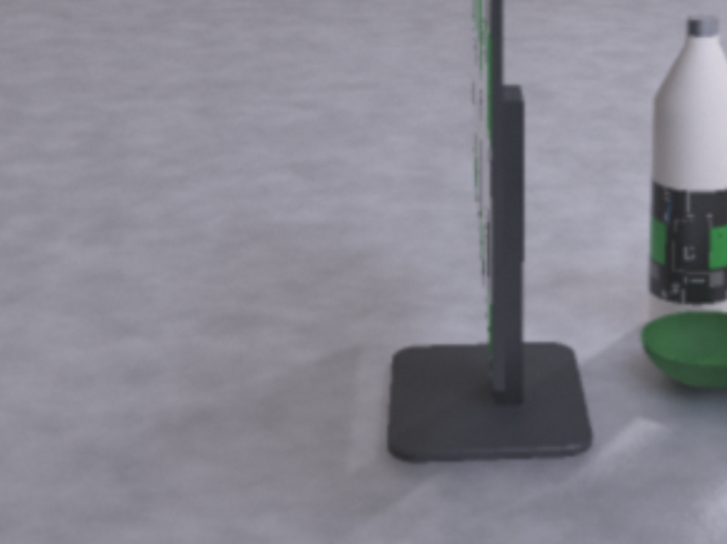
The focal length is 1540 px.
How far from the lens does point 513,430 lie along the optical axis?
1292 millimetres

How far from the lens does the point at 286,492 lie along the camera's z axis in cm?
123.5

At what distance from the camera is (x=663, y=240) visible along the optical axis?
1448 mm

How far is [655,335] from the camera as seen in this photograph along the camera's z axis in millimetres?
1423

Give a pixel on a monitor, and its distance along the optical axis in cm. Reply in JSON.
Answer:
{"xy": [455, 375], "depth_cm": 140.0}

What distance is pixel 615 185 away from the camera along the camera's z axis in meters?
1.944

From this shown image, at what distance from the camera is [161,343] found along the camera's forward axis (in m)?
1.526

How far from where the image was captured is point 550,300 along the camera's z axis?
1.586m
